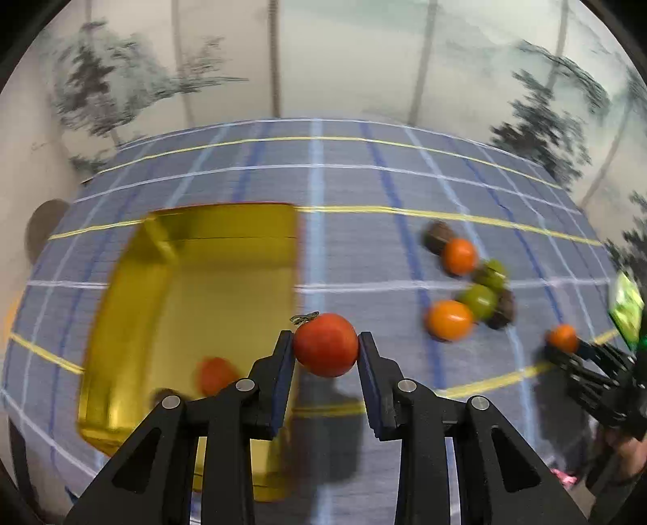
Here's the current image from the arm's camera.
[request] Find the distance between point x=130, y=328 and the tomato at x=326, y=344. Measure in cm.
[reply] 20.8cm
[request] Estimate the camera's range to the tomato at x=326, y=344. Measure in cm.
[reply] 10.4cm
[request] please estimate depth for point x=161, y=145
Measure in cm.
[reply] 42.3cm
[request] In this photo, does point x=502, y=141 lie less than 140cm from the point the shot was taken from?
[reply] Yes
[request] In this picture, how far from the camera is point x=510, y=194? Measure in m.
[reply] 0.359m
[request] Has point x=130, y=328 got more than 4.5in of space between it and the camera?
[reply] Yes
